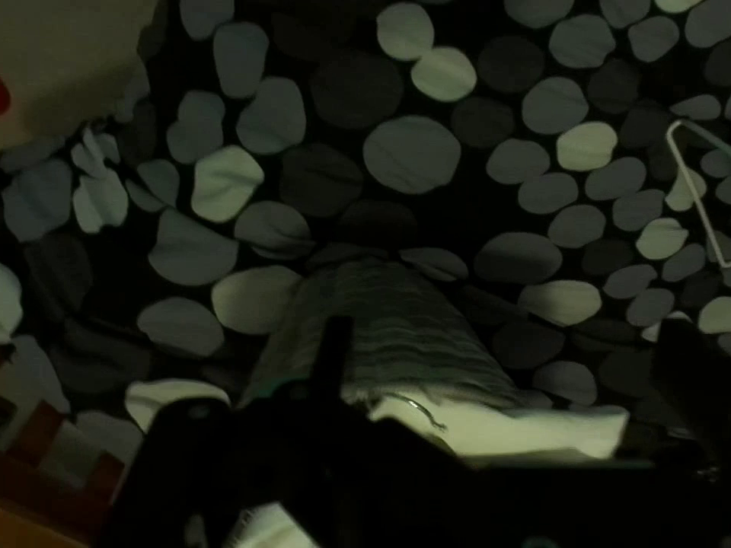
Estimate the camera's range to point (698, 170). about 522 millimetres
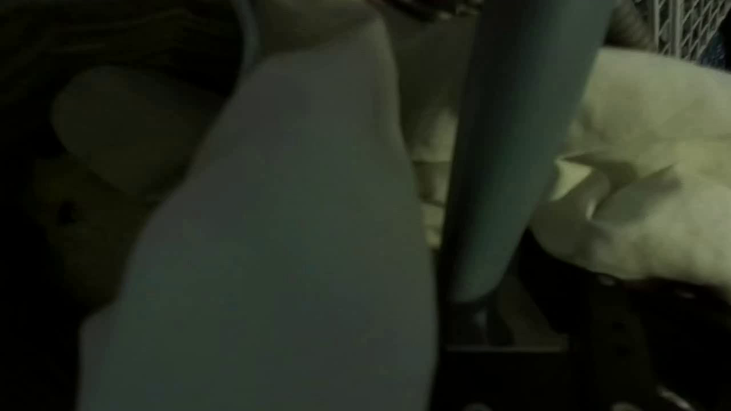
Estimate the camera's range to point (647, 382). about 77 millimetres
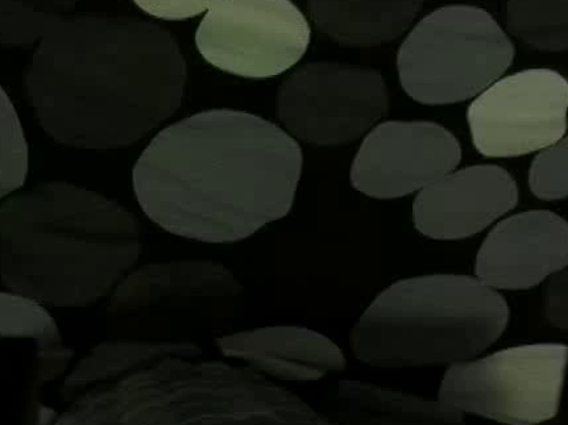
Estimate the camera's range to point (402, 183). about 534 millimetres
